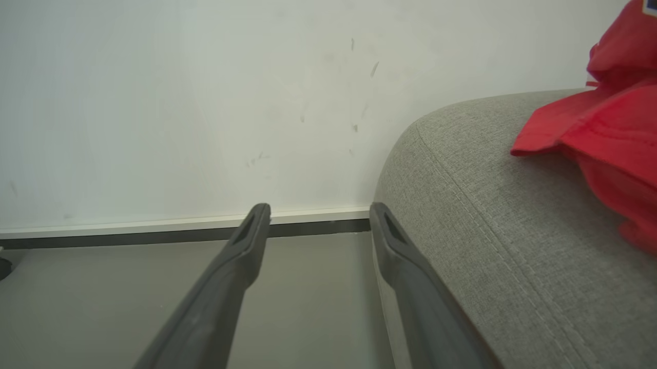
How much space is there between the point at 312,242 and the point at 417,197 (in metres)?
0.377

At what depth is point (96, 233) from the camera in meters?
0.561

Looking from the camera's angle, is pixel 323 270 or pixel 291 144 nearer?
pixel 291 144

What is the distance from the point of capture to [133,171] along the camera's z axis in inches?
18.69

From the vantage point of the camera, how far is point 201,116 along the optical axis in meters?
0.409

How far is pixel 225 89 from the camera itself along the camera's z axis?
0.384 metres

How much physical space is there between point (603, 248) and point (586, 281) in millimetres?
18

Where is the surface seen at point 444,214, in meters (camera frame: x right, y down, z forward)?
(0.081, 0.007, 0.173)

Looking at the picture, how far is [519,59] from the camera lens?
34.8 centimetres

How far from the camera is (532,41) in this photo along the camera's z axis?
333 mm

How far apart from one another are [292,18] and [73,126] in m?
0.432

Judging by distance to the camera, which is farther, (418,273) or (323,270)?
(323,270)

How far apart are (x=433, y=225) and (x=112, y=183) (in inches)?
23.92

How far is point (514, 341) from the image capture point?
4.28 inches

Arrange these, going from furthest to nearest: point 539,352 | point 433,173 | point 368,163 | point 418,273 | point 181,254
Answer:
1. point 181,254
2. point 368,163
3. point 433,173
4. point 539,352
5. point 418,273

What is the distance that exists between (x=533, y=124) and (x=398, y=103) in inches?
10.32

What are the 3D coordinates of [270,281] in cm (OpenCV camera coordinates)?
(-11.5, 15.3, 49.1)

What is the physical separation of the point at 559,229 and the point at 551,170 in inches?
1.71

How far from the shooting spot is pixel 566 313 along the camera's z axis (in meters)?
0.097

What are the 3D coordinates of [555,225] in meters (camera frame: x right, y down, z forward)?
(0.114, 0.011, 0.121)

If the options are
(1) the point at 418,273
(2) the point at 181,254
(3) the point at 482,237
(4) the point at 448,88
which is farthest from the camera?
(2) the point at 181,254

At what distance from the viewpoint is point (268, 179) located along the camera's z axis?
0.481m

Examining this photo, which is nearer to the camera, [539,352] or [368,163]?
[539,352]
